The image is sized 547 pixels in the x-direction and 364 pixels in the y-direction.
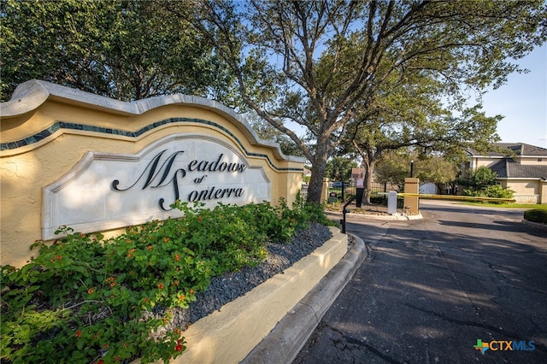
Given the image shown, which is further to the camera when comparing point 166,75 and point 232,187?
point 166,75

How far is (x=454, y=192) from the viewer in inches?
1141

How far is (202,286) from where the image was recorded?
229 centimetres

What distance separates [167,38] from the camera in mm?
9000

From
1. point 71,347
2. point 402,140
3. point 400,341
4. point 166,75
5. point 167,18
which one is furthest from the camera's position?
point 402,140

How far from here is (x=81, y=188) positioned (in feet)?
9.59

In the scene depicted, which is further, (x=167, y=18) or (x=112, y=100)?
(x=167, y=18)

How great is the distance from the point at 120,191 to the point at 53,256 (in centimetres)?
141

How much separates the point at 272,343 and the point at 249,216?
195cm

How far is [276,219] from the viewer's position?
434cm

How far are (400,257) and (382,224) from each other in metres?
4.83

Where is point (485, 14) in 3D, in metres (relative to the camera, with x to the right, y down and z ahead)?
(5.23, -4.13, 6.04)

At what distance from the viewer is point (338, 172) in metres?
46.6

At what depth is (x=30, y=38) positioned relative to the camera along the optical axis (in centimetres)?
830

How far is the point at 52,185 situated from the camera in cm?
267

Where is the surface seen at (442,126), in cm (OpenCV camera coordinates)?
(883, -293, 1280)

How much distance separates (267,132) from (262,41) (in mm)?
13969

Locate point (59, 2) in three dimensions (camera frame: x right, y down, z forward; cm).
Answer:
(-688, -578, 786)

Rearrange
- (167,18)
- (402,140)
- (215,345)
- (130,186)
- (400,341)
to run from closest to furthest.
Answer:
(215,345) < (400,341) < (130,186) < (167,18) < (402,140)

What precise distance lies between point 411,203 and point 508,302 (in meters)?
9.94

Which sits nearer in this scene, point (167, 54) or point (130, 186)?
point (130, 186)

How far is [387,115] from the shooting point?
34.5ft

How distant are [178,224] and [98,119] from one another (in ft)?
5.37
